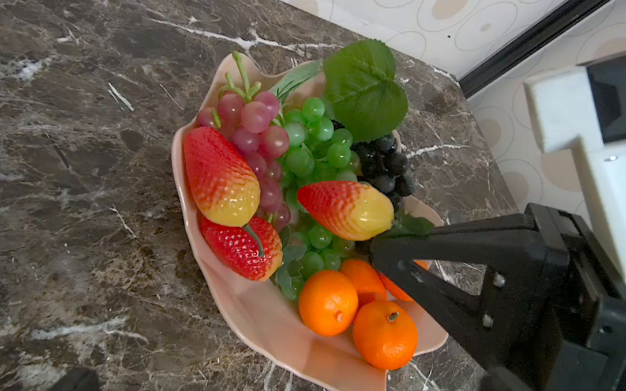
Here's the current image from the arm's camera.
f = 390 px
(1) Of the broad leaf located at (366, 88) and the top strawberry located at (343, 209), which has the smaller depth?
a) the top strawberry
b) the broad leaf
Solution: a)
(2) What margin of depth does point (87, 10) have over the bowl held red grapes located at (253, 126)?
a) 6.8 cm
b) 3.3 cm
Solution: a)
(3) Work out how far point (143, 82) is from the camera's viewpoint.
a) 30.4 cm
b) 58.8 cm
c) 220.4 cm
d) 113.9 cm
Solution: a)
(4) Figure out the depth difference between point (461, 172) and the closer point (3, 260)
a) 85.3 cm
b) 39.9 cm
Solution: b)
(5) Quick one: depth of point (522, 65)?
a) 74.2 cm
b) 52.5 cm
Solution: a)
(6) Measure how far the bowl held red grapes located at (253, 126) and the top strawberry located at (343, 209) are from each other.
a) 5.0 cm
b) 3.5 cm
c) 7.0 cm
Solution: c)
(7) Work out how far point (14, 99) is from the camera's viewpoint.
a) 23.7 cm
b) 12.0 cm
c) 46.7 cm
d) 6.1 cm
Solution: a)
